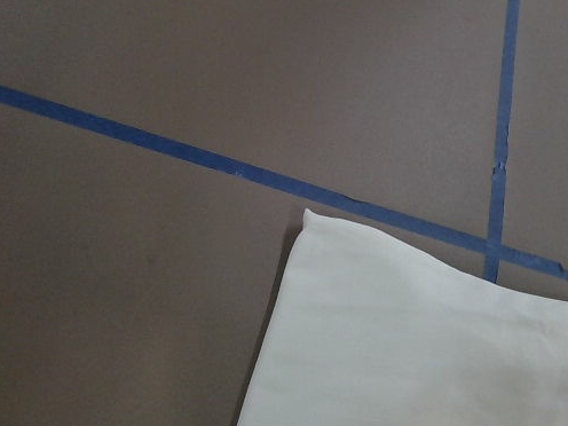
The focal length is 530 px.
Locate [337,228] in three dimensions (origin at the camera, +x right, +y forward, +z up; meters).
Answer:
(0.031, 0.305, -0.009)

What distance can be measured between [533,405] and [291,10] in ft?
0.958

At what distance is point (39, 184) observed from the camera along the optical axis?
293 mm

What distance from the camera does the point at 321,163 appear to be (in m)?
0.331

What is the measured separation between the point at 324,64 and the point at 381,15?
0.212ft

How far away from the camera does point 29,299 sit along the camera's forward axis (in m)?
0.273

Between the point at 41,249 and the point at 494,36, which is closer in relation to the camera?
the point at 41,249

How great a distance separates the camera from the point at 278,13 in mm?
363

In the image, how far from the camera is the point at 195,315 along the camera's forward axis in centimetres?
28.6

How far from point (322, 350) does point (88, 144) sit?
175 mm

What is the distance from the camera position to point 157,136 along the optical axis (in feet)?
1.034

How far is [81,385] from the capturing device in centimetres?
26.5

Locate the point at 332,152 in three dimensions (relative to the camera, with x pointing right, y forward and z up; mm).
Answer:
(31, 335, 38)

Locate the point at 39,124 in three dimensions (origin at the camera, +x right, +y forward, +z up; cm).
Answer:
(-13.8, 30.5, 5.0)

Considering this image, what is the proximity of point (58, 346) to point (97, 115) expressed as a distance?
132mm

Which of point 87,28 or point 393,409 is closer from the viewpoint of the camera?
point 393,409

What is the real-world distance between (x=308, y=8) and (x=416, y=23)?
80 millimetres

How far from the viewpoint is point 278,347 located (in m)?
0.284

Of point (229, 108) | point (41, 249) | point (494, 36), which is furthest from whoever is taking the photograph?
point (494, 36)

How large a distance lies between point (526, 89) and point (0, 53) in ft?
1.150

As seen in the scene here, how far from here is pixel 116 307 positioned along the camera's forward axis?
11.01 inches

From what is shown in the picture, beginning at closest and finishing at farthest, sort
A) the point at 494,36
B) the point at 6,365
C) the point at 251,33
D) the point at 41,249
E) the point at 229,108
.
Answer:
the point at 6,365 < the point at 41,249 < the point at 229,108 < the point at 251,33 < the point at 494,36
